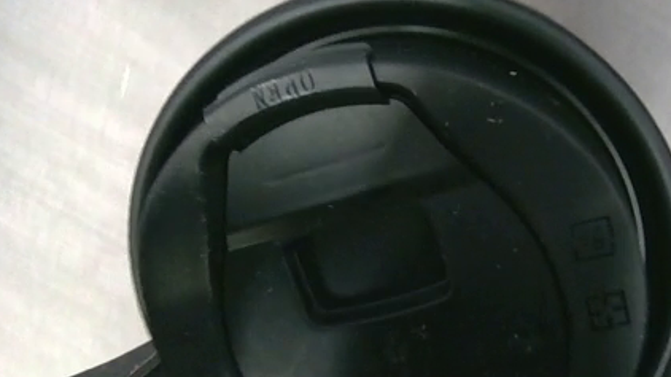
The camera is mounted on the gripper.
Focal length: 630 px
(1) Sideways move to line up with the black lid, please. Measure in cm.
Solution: 0.3 centimetres to the right
